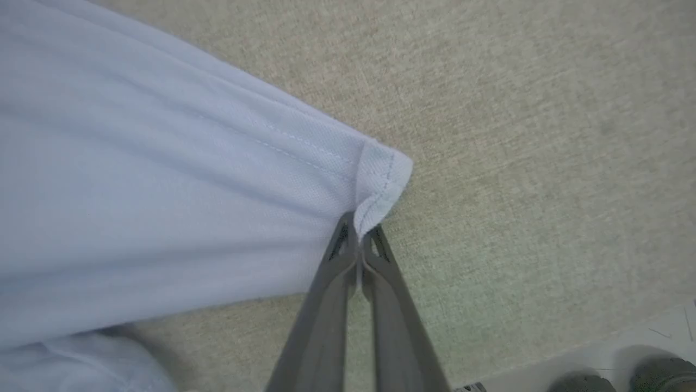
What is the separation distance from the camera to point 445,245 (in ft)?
0.375

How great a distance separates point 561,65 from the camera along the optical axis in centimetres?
10.5

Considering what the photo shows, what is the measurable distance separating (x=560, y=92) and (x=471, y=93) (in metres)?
0.035

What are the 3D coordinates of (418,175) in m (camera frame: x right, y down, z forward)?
(0.030, -0.008, 0.114)

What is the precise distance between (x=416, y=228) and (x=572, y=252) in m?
0.064

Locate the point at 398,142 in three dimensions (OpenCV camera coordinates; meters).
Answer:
(0.021, -0.022, 0.114)

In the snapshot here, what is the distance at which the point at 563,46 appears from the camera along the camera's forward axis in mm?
105

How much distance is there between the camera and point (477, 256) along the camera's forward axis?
11.3cm

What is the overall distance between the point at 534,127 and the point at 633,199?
0.160 feet

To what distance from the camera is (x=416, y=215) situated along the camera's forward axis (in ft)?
0.378

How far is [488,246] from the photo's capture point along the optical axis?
11.2 centimetres

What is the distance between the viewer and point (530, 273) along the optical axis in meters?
0.110

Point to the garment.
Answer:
[163,190]

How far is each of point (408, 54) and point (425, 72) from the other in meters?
0.011

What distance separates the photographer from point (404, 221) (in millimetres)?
116
